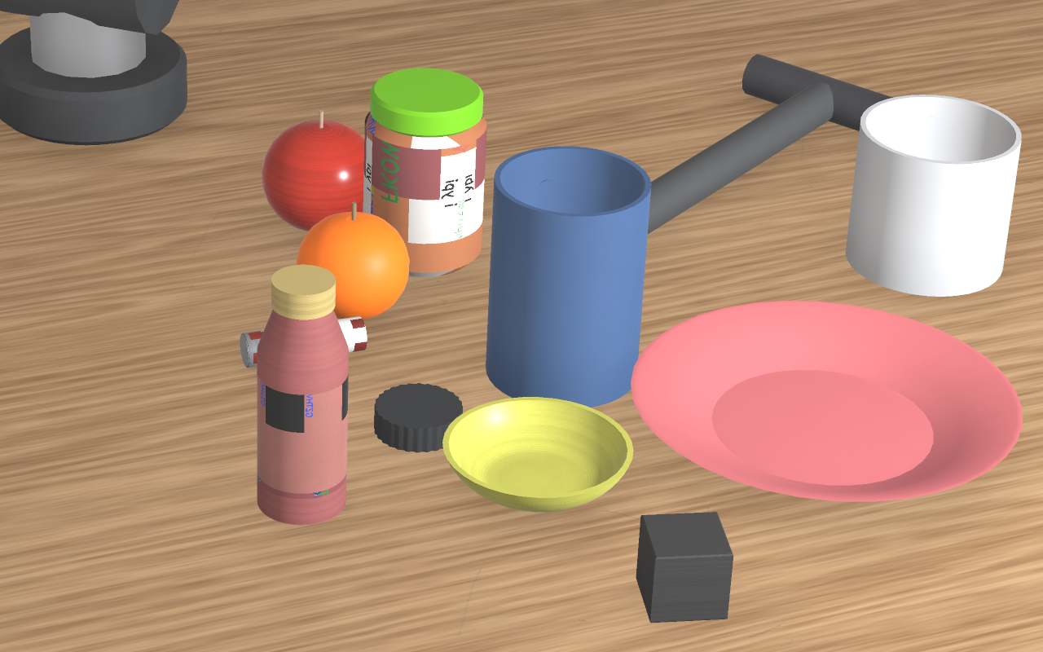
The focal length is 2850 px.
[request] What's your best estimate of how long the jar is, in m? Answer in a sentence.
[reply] It's 0.12 m long.
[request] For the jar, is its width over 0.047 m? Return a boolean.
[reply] True
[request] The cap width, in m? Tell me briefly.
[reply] Looks like 0.04 m.
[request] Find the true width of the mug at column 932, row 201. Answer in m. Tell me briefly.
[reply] Around 0.09 m across.
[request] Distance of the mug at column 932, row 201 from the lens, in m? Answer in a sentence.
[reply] I'd say 1.57 m.
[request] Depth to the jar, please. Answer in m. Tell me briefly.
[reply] 1.55 m from the camera.
